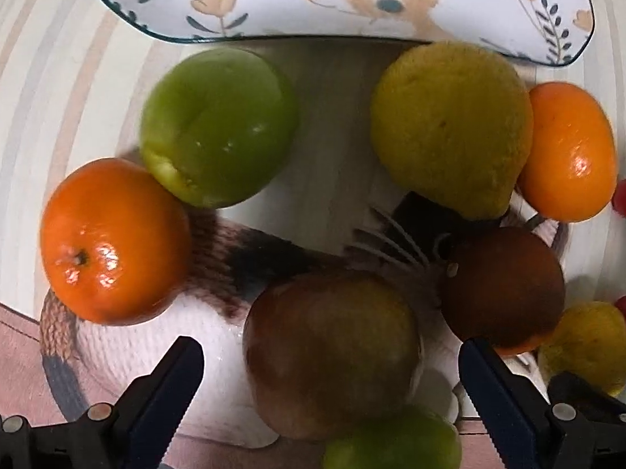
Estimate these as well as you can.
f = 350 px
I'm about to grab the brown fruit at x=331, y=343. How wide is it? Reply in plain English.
The physical width of the brown fruit at x=331, y=343 comes out to 5.4 centimetres.
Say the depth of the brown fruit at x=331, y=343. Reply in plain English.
From the lens, the brown fruit at x=331, y=343 is about 9.3 centimetres away.
